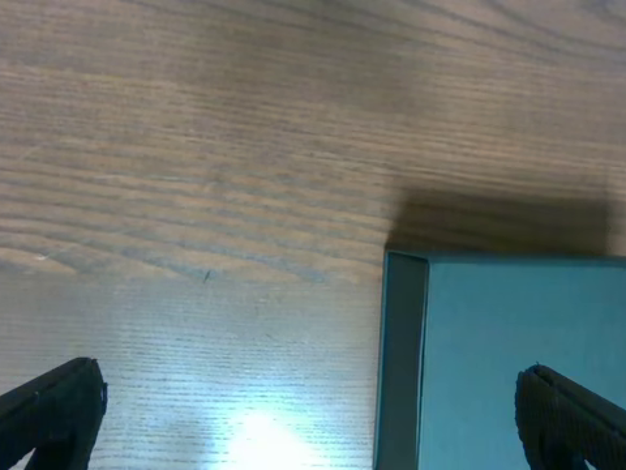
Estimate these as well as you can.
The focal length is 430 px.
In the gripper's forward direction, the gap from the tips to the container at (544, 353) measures 13.3 cm.
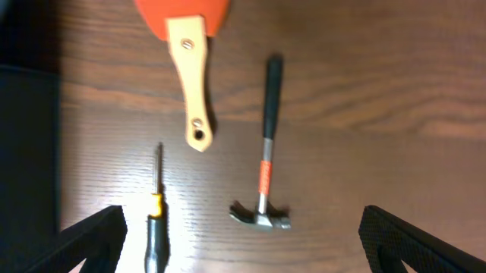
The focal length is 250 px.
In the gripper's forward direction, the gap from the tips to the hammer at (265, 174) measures 14.9 cm.
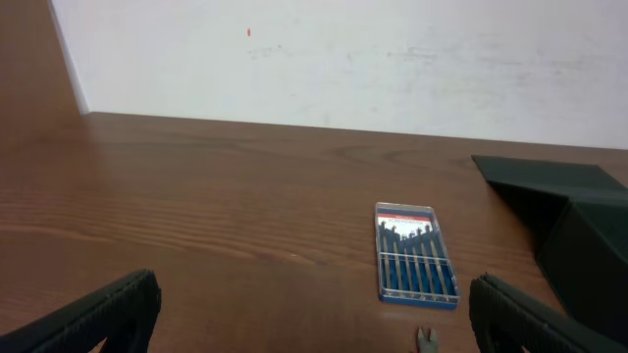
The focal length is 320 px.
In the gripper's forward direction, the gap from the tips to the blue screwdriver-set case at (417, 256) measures 18.0 cm.
